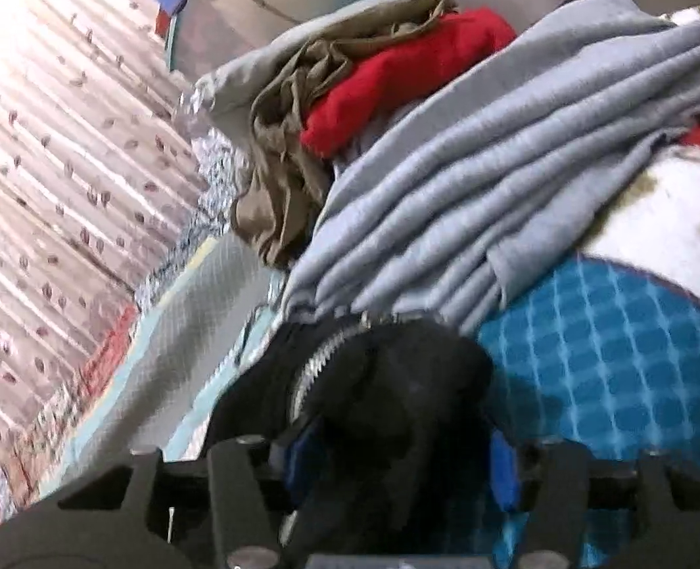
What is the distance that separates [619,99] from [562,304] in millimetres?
83

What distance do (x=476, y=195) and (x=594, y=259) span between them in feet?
0.166

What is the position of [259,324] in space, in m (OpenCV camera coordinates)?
(-0.096, 0.042, 0.516)

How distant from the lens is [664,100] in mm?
154

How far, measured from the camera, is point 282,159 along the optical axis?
15.11 inches

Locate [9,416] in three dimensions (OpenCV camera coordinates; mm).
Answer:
(-1039, 380, 1180)

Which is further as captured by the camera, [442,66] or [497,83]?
[442,66]

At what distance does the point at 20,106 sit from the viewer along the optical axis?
3.928ft

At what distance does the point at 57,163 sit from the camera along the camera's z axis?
126.1cm

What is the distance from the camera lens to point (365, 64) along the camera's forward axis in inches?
13.55

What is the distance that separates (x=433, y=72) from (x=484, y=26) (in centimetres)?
6.6

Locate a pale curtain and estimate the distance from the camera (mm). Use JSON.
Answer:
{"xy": [0, 142], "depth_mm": 1176}

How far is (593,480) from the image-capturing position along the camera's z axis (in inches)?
2.99

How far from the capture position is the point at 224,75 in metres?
0.368

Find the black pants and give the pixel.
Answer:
[401, 387]

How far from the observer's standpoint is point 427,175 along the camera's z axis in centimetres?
19.1

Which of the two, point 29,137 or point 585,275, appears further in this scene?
point 29,137

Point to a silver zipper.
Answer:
(317, 368)

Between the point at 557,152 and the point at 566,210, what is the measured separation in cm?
2.2

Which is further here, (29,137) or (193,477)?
(29,137)
